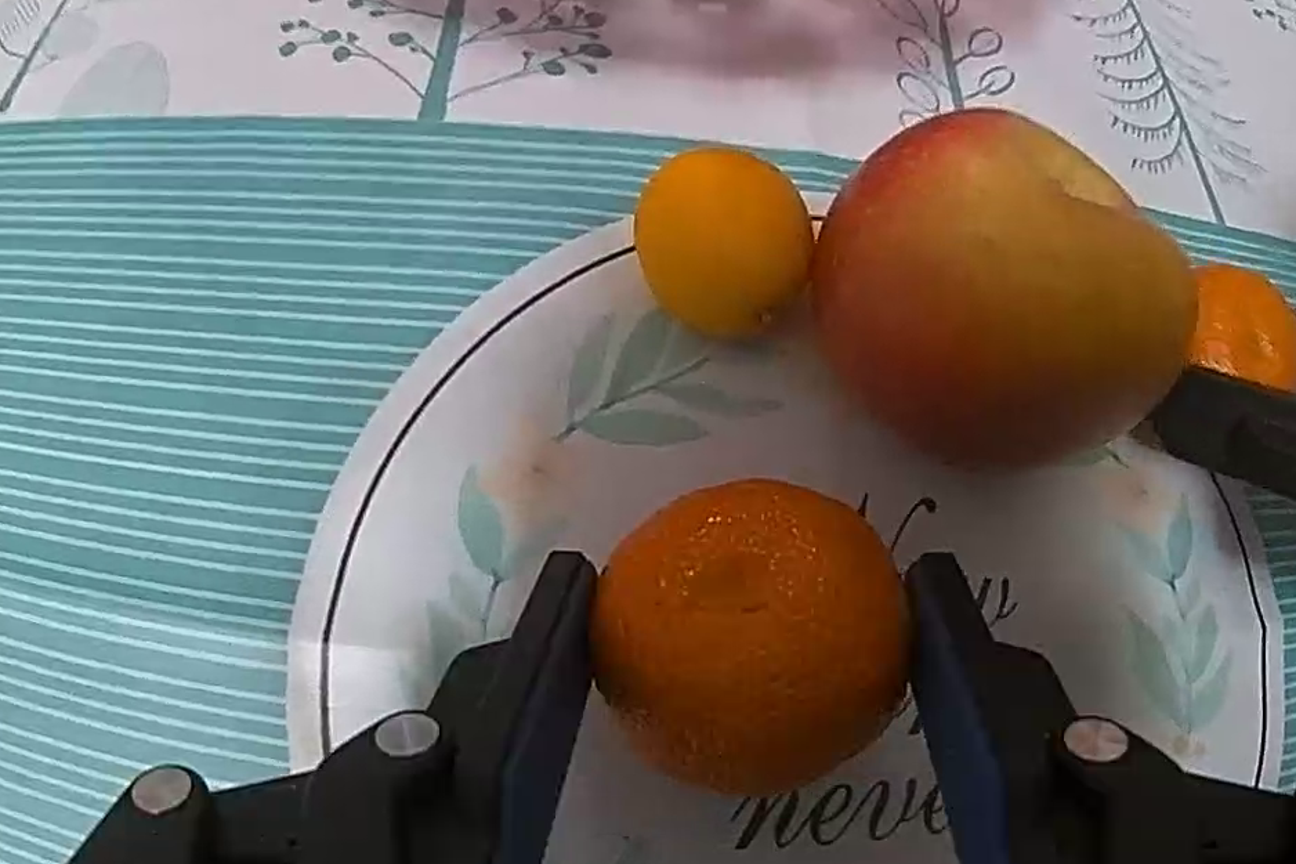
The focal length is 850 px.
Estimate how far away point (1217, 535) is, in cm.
16.9
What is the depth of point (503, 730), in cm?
7.8
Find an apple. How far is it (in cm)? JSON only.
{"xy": [1001, 302], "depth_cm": 11.7}
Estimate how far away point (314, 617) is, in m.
0.13
